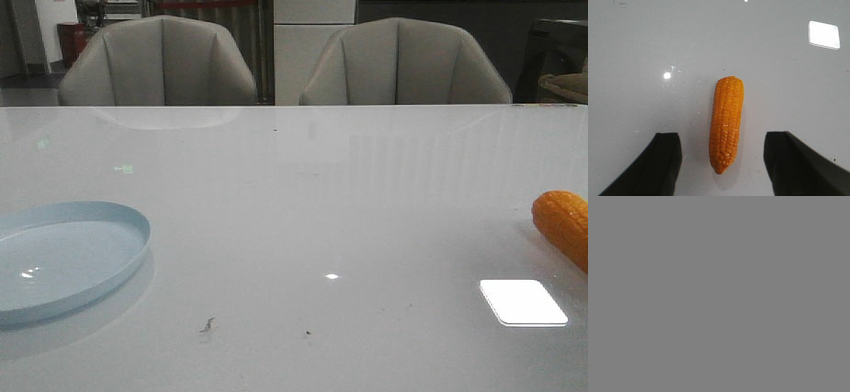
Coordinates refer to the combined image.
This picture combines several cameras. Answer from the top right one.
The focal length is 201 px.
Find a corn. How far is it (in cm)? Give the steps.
Pixel: (726, 123)
Edges: (719, 174), (731, 76)
Apparent size = sqrt((731 - 719)^2 + (174 - 76)^2) = 99 px
Actual size ≈ 13.5 cm
Depth = focal length * actual size / apparent size = 201 * 13.5 / 99 = 27.4 cm
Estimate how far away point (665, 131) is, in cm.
28.8
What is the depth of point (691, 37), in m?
0.38
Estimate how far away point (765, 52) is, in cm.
37.5
